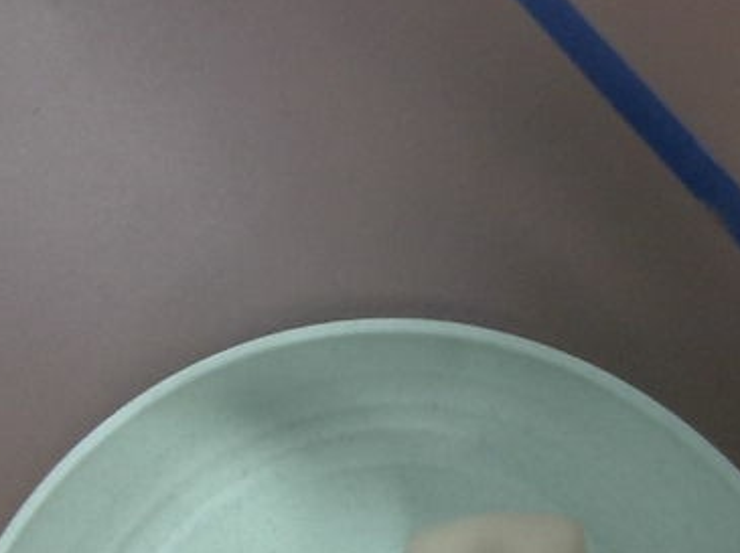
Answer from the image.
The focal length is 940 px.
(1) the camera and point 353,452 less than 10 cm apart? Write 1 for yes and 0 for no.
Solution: 0
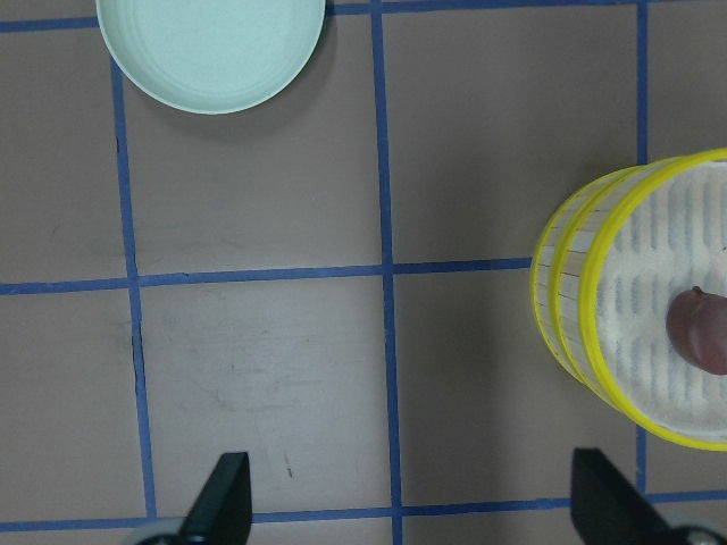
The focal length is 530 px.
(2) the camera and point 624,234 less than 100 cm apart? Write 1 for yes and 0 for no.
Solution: 1
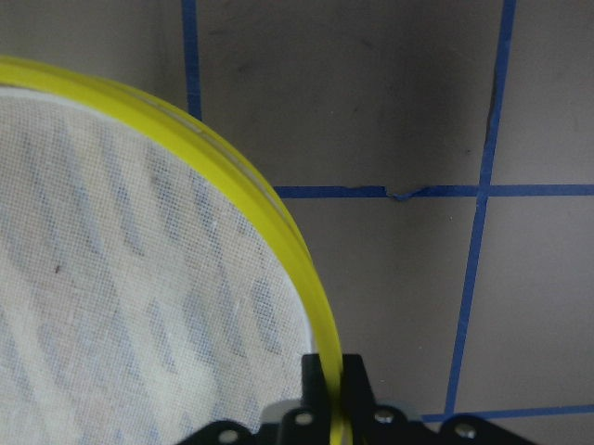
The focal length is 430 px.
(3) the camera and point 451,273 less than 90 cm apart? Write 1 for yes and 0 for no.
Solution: 1
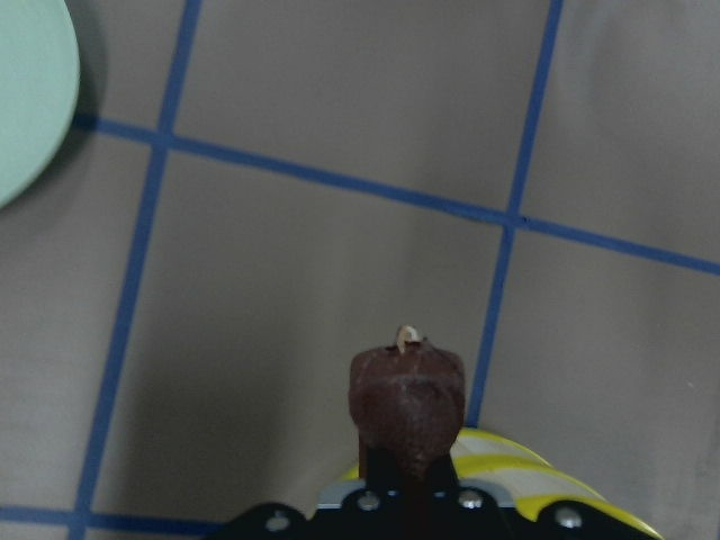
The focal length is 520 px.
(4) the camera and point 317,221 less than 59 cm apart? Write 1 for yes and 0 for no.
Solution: 1
